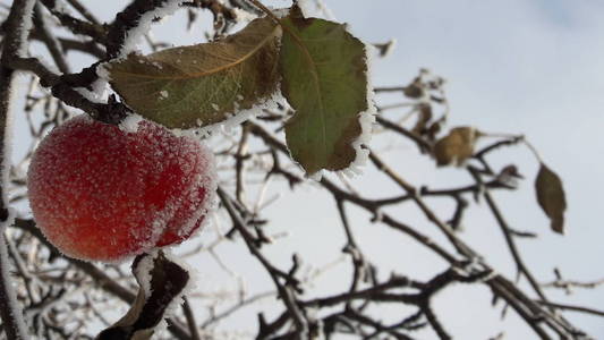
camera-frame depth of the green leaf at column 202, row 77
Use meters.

0.365

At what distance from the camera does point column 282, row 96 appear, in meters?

0.376

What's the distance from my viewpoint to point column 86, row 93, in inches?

14.7

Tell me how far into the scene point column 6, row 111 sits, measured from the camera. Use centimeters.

43.1

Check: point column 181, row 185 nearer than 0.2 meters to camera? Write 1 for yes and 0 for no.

0

